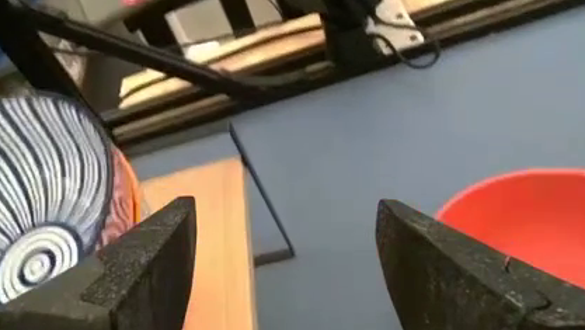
| the surface at x=171, y=291/the surface at x=213, y=150 closer to camera | The surface at x=171, y=291 |
| the surface at x=564, y=55 range from camera | 518 mm |
| camera range to the surface at x=497, y=10 | 580 mm |
| depth to the surface at x=477, y=169 | 451 mm |
